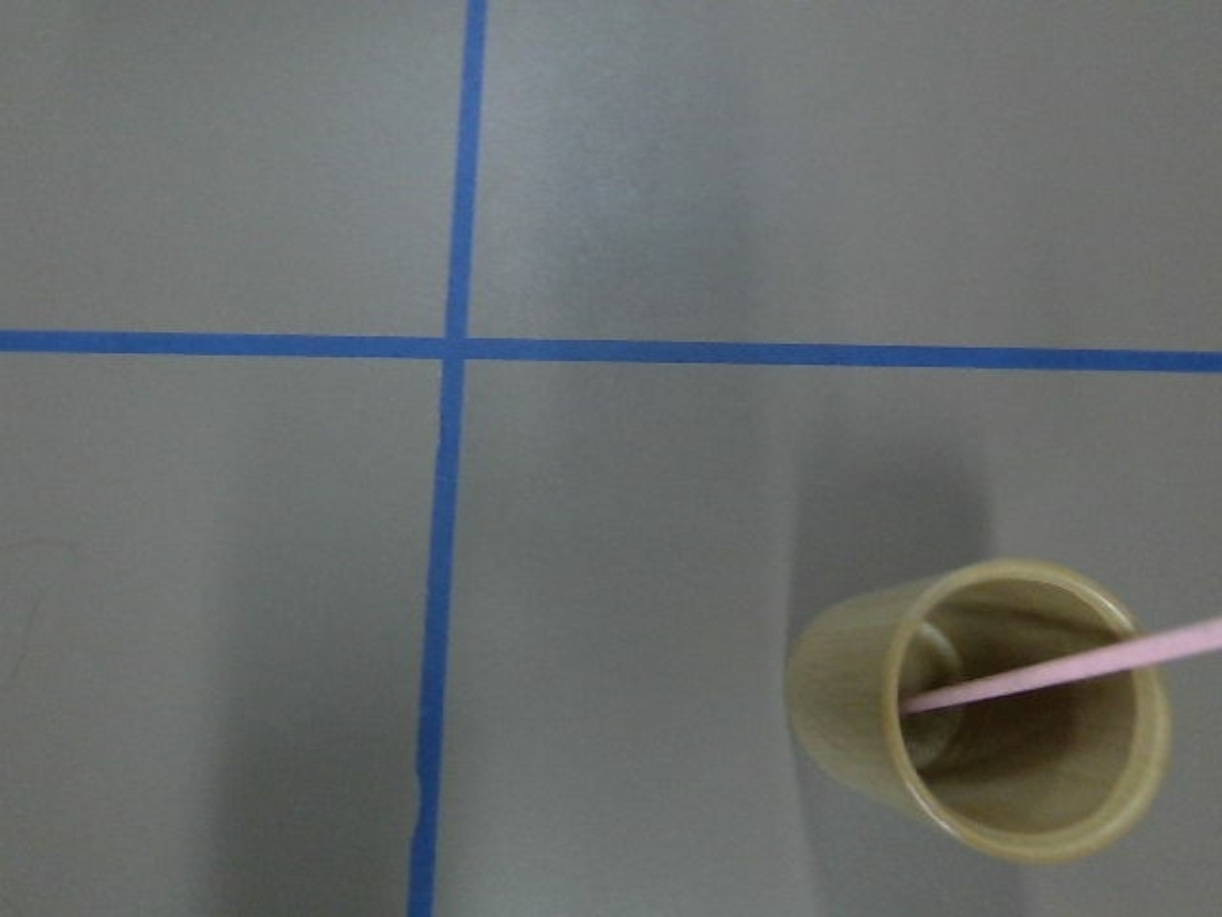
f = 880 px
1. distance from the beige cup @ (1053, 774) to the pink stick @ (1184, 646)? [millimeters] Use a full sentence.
The beige cup @ (1053, 774) and the pink stick @ (1184, 646) sit about 69 mm from each other.
